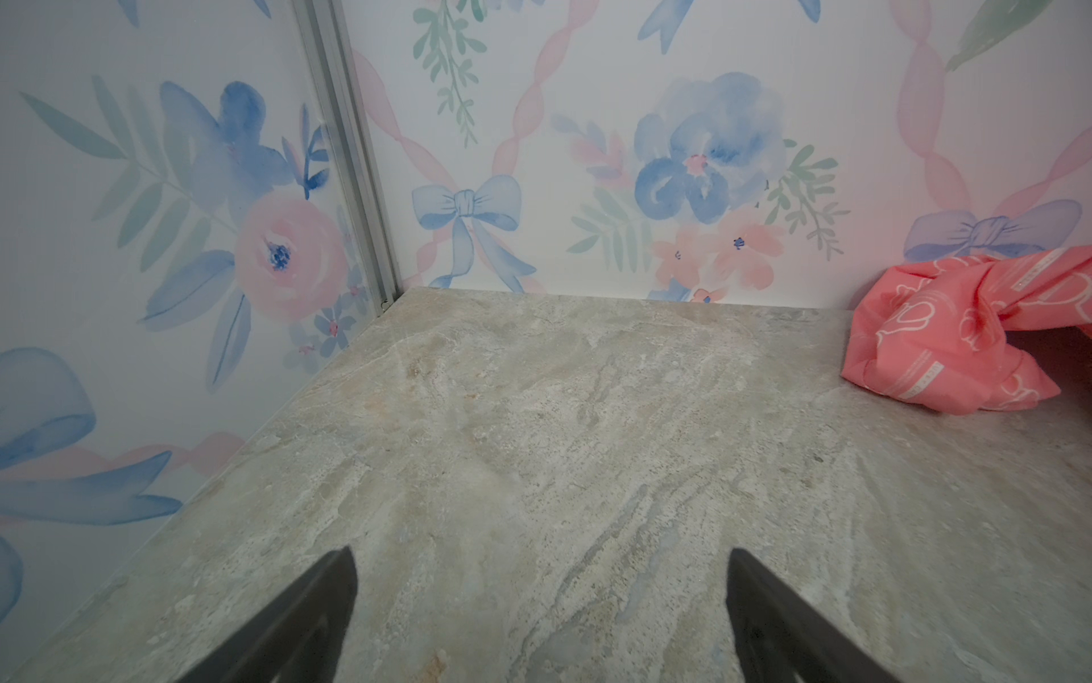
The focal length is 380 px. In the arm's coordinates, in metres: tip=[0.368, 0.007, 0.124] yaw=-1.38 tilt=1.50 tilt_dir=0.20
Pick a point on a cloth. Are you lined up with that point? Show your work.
Cloth: pixel (930, 354)
Where the gripper would land if lowered vertically: below the picture
Offset right in the picture: about 0.289 m
Offset up in the picture: about 0.182 m
Picture right, in the arm's axes = (cos(yaw), sin(yaw)) = (cos(-1.38), sin(-1.38)) = (0.190, -0.982)
Picture up, in the arm's axes = (-sin(yaw), cos(yaw)) = (0.982, 0.190)
Move = offset right * picture right + offset up * picture up = 0.289 * (0.190, -0.982) + 0.182 * (0.982, 0.190) = (0.234, -0.249) m
Target = tip + move = (0.368, 0.007) + (0.234, -0.249) = (0.602, -0.242) m
Distance to move = sqrt(0.234^2 + (-0.249)^2) = 0.342 m
Lined up (within 0.02 m)? 0.342 >= 0.02, so no
